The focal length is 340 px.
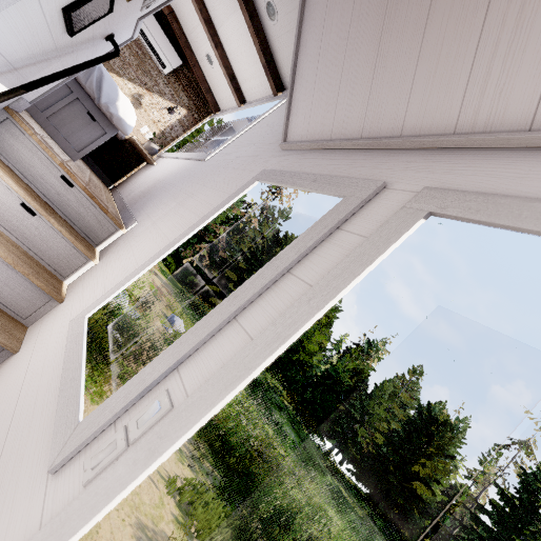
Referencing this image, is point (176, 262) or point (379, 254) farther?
point (176, 262)

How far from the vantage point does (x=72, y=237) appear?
91.4 inches

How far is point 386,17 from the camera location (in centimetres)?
137

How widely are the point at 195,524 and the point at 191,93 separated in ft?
24.1

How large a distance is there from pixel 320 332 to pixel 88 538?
50.2 metres

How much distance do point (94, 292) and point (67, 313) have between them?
0.18 meters

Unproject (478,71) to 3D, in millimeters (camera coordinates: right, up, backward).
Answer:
(642, 611, -1026)

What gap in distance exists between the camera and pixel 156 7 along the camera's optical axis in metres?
2.30

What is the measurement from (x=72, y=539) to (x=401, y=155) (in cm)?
144

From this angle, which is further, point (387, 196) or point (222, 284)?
point (222, 284)

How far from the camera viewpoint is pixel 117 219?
273 centimetres

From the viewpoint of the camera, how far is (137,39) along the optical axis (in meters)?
5.24

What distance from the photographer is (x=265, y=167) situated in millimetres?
2032

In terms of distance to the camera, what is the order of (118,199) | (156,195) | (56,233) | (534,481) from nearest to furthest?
(56,233), (156,195), (118,199), (534,481)

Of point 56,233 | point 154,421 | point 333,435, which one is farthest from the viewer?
point 333,435

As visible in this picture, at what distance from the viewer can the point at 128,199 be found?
3.87 m

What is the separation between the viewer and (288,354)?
5588 centimetres

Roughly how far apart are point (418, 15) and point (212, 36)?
3.90 meters

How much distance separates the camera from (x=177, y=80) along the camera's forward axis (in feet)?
18.4

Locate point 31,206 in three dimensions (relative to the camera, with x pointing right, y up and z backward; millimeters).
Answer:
(-1481, 389, -2209)

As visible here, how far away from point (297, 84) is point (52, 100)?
2511mm

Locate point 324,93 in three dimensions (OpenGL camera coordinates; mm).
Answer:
(284, 903, -1750)

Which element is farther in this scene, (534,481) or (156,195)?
(534,481)
